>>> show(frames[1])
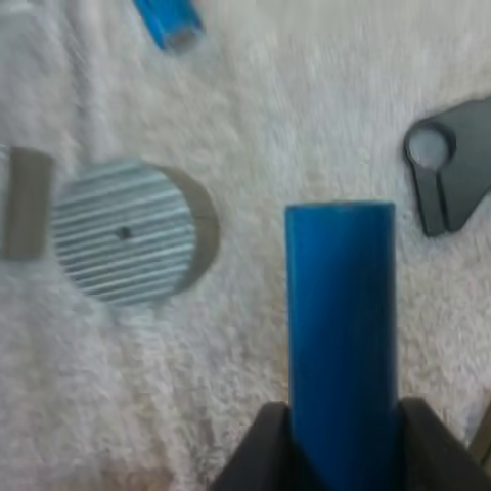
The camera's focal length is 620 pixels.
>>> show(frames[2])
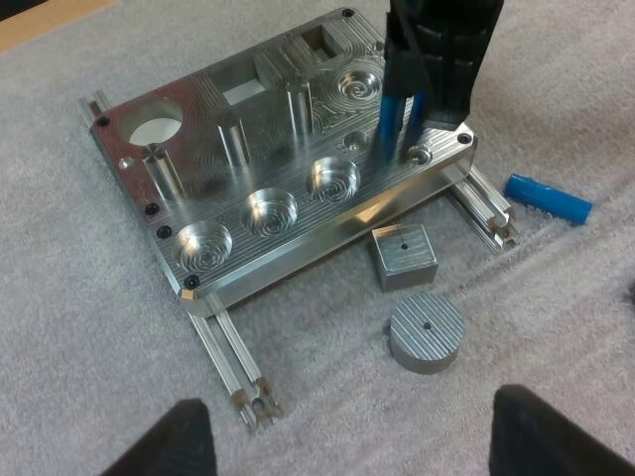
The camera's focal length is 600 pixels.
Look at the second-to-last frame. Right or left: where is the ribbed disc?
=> Left.
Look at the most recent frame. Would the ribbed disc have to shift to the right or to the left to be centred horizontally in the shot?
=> Left.
